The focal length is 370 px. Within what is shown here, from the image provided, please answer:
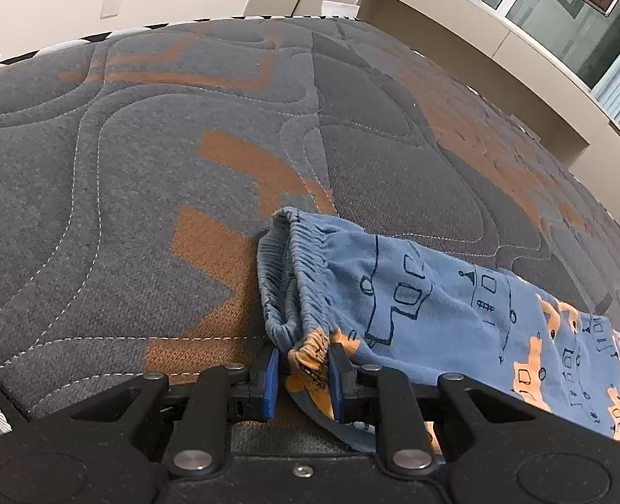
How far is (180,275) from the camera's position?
18.0 centimetres

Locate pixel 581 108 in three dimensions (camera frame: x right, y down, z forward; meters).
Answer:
(1.331, -0.714, 1.366)

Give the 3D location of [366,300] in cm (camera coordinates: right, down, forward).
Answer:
(2.8, 2.4, 18.2)

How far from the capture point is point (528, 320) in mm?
250

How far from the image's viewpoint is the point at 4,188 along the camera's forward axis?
0.530 feet

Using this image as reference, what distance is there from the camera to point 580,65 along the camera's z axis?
1.799 meters

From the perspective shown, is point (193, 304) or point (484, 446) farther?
point (193, 304)

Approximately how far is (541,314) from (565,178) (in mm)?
1062

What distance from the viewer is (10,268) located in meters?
0.139

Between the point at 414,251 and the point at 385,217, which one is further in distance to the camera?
the point at 385,217

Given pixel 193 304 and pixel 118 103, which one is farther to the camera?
pixel 118 103

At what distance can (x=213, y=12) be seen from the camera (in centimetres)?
151.2

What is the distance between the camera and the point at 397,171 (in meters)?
0.381

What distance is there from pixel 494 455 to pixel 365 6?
83.01 inches

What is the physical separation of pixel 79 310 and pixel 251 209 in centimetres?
12.4

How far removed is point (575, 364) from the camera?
27.9cm

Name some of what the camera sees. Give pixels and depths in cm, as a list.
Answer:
- quilted mattress (109, 196): 19.5 cm

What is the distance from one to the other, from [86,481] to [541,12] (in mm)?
2814
